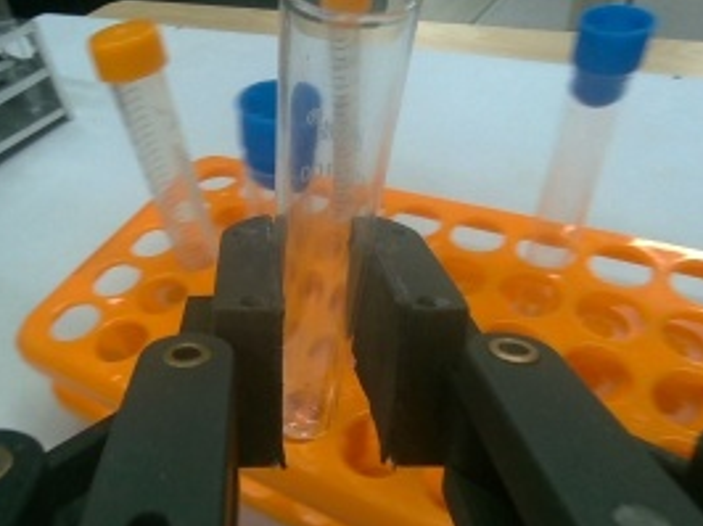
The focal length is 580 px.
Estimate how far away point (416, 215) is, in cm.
21.8
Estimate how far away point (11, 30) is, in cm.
37.0
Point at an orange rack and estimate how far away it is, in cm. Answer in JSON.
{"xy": [640, 352], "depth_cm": 15.6}
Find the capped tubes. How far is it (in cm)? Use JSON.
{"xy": [157, 141], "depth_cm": 18.0}
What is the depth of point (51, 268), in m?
0.302
